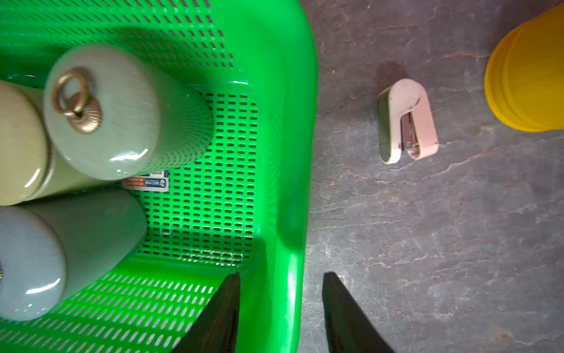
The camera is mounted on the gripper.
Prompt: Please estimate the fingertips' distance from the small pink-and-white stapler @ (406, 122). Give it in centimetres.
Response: About 16.4 cm.

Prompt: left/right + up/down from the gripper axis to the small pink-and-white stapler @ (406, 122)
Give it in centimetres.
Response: Right by 11.0 cm, up by 4.8 cm.

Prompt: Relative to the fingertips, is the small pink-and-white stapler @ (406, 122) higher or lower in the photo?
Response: Higher.

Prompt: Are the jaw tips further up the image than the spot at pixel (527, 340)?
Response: Yes.

